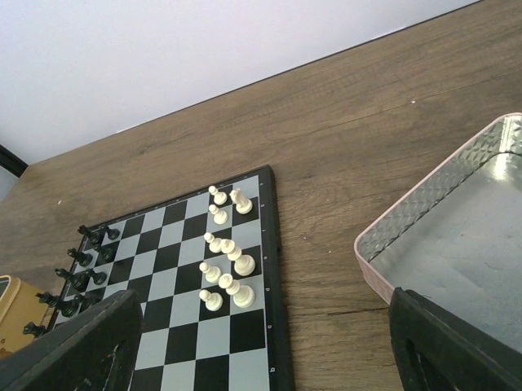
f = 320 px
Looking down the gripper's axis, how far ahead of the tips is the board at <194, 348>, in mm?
Approx. 117 mm.

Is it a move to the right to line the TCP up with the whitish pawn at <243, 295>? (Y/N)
N.

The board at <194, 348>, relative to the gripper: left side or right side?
Left.

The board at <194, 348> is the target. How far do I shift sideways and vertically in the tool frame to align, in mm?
Left 59 mm and down 161 mm.

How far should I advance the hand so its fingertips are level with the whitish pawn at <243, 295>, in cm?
Approx. 13.5 cm.

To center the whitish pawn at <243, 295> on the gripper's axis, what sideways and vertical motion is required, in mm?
Left 17 mm and down 119 mm.

